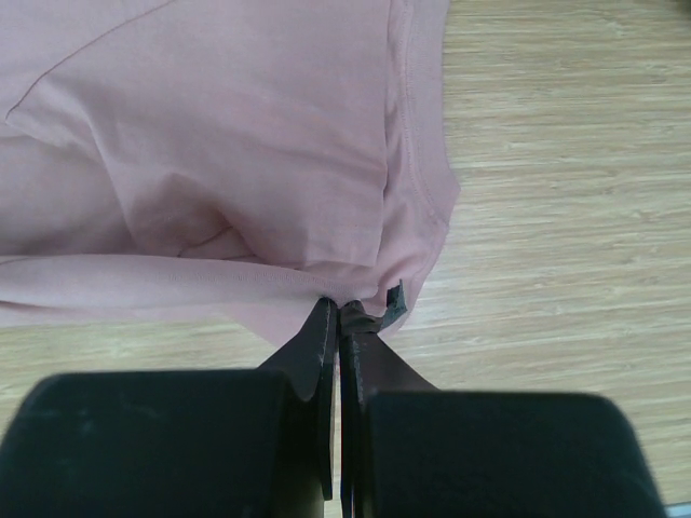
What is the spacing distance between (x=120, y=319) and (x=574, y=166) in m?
0.32

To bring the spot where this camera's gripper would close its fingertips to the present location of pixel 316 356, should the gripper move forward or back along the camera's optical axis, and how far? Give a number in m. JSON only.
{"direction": "back", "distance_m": 0.057}

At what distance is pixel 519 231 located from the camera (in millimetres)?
290

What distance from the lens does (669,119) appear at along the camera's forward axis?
28.4 centimetres

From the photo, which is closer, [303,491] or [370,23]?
[303,491]

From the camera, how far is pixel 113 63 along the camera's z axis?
0.773ft

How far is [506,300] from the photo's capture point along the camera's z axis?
30.0 cm

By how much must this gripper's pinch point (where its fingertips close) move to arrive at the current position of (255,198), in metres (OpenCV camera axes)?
(-0.052, -0.054, 0.104)

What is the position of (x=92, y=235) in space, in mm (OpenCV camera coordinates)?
(-155, -14, 255)

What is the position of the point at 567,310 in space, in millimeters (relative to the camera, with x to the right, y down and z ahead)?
(161, 38, 308)

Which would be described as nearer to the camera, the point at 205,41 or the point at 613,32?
the point at 205,41

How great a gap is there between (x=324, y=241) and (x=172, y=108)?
0.12m

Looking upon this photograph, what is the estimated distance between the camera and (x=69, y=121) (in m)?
0.23

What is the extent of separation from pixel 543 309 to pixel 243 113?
0.24 meters

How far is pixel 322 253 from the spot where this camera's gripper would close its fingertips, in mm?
116

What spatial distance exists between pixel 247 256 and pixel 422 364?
14.5 centimetres

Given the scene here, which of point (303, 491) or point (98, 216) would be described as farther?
point (98, 216)

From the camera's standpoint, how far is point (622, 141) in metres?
0.28

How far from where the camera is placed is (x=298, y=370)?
0.08 meters

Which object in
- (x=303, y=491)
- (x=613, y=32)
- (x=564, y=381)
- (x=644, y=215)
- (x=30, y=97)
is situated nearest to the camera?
(x=303, y=491)

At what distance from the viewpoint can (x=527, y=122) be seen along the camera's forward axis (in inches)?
10.75

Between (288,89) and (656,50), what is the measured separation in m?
0.24

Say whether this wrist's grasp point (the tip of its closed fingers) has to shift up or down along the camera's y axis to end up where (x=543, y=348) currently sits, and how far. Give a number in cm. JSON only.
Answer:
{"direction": "down", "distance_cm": 4.9}

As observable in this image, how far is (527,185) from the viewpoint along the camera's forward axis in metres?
0.28

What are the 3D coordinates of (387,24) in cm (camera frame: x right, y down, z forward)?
(2.4, -13.9, 24.9)

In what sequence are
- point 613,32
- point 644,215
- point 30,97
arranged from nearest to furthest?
point 30,97
point 613,32
point 644,215

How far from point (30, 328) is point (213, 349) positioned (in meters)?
0.11
